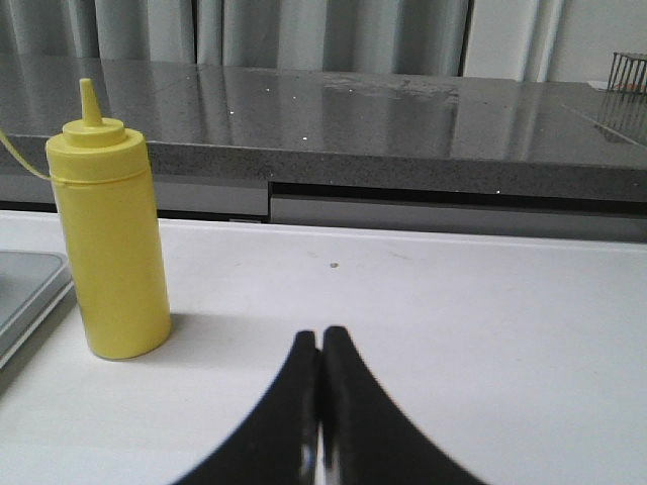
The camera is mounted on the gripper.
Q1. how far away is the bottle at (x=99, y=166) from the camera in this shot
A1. About 30.2 centimeters.

